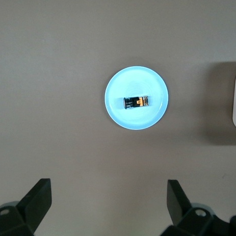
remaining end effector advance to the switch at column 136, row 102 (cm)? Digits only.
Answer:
40.2
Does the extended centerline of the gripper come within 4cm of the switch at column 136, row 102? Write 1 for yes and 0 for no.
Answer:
0
